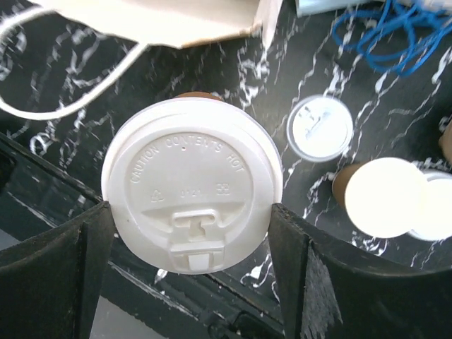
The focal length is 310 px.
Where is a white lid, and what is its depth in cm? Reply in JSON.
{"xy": [191, 180], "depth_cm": 13.6}
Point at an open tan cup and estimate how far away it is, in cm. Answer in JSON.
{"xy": [382, 197], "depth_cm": 33.1}
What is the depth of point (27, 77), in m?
0.454
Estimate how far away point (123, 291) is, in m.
0.468
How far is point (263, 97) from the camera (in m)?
0.425
